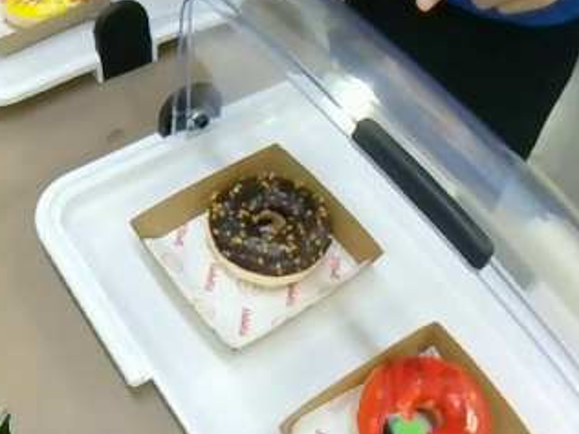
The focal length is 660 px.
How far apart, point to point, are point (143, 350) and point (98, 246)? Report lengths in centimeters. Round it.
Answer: ~9 centimeters
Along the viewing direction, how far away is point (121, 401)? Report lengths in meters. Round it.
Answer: ~0.43 meters
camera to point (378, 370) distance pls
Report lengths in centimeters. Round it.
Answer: ~44 centimeters
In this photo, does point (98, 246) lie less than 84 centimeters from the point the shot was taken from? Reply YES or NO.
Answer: YES
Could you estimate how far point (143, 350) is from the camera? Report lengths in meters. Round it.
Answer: ~0.45 meters
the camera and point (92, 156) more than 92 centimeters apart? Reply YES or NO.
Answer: NO
